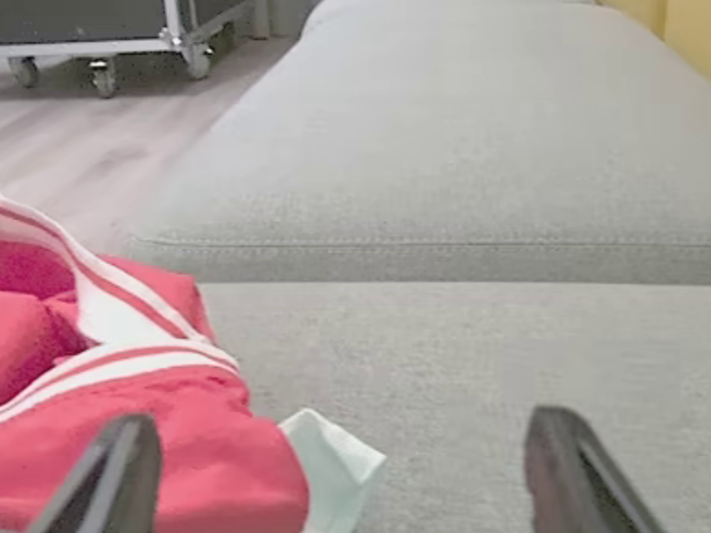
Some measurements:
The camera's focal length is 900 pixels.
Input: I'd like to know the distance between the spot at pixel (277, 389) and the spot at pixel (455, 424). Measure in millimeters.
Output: 71
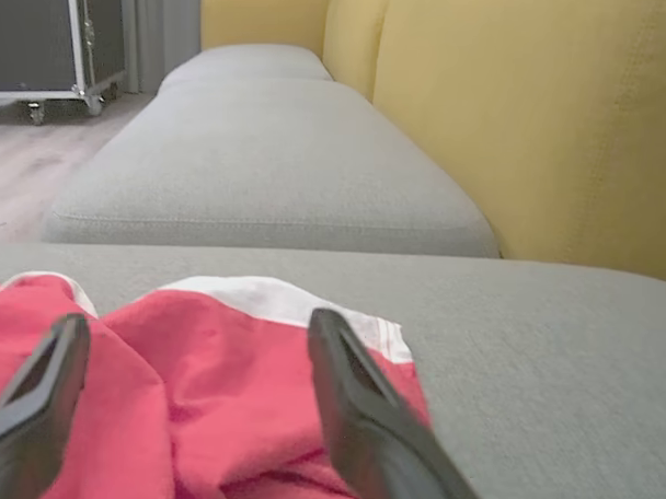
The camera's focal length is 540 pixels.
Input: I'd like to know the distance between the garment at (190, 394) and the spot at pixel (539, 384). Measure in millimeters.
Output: 193
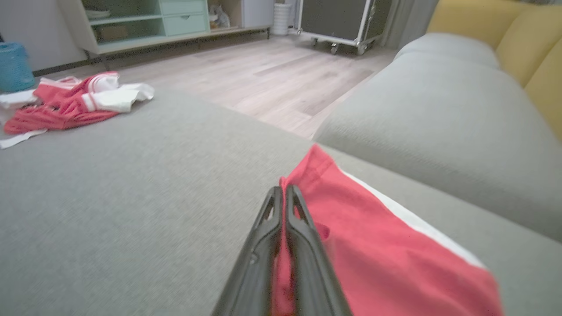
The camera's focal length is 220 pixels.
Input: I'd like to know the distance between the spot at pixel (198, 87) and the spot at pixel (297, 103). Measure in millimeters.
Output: 694
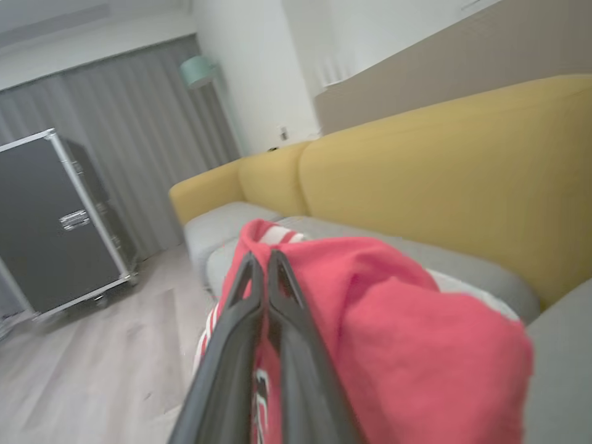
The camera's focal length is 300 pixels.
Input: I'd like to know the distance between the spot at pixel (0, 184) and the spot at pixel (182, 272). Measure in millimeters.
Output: 1362
